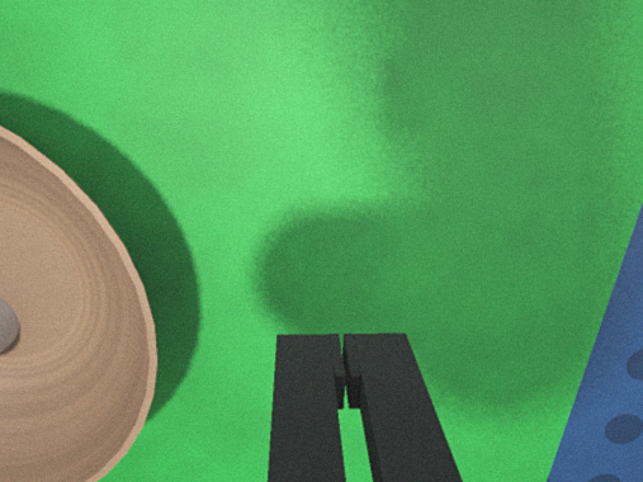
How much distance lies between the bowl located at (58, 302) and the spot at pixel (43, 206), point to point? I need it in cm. Roughly 4.8 centimetres.
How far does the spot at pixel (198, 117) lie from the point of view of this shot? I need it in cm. 20.0 centimetres or so.
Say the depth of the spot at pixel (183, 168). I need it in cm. Approximately 20.7 centimetres.
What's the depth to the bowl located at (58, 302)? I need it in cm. It's roughly 22.3 centimetres from the lens.
